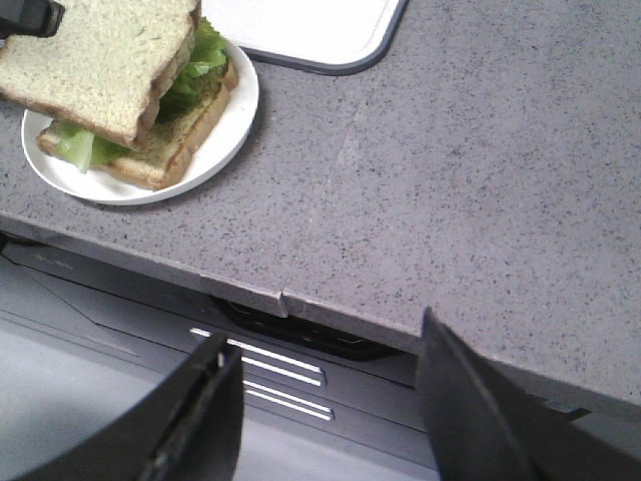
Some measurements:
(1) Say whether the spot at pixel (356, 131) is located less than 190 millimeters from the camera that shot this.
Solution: No
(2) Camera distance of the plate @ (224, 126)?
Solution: 386 millimeters
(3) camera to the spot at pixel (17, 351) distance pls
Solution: 1214 millimeters
